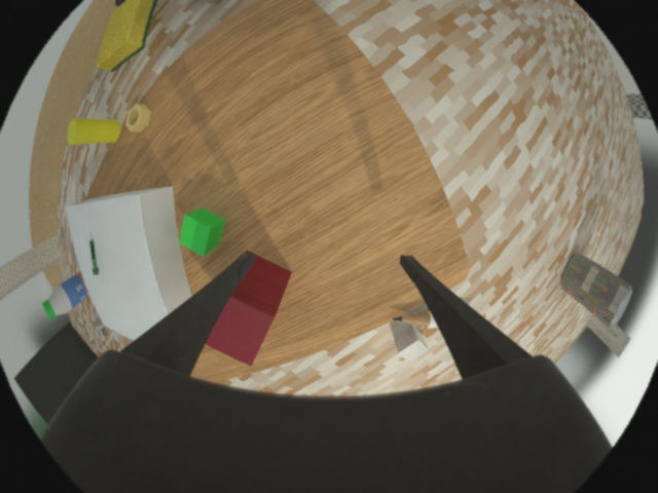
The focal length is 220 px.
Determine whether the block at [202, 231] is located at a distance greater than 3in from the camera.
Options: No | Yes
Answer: Yes
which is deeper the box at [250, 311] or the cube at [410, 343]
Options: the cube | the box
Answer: the cube
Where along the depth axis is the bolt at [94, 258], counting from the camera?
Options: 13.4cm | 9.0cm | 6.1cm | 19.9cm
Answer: 13.4cm
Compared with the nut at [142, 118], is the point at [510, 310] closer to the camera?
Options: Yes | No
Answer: No
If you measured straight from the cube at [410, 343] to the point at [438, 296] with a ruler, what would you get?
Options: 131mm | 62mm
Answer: 131mm
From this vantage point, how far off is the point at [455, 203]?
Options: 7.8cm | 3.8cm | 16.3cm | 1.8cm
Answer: 16.3cm
